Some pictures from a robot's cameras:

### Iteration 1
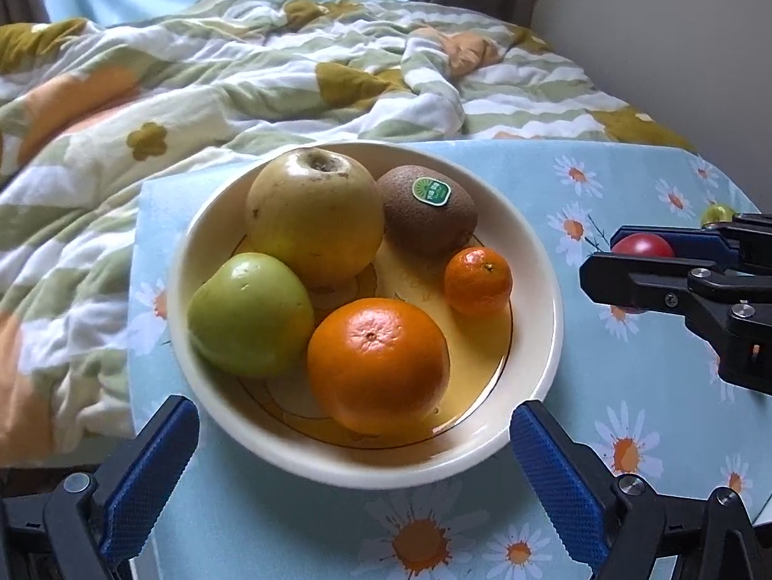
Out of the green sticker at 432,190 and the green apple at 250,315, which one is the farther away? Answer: The green sticker.
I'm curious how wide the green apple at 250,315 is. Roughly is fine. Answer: 52 millimeters.
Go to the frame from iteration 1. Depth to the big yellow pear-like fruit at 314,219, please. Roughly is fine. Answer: 172 millimeters.

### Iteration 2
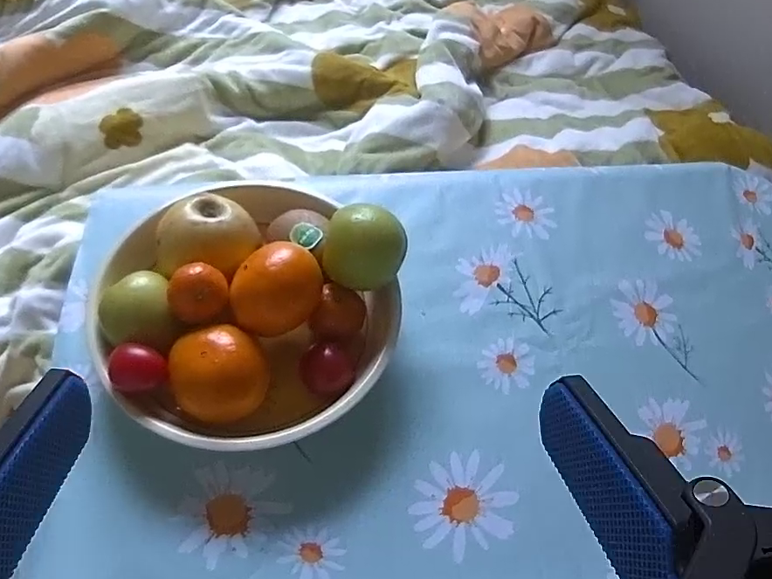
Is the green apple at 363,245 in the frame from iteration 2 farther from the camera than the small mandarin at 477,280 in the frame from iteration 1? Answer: Yes.
